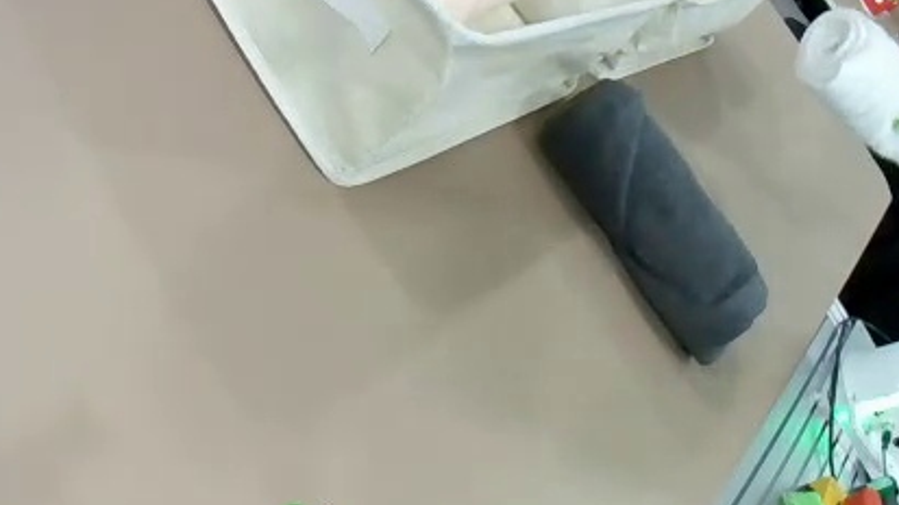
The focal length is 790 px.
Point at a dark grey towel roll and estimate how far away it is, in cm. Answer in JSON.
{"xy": [617, 159], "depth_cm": 54.6}
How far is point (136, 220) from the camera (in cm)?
35.6
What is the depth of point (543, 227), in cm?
54.9
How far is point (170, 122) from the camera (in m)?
0.387
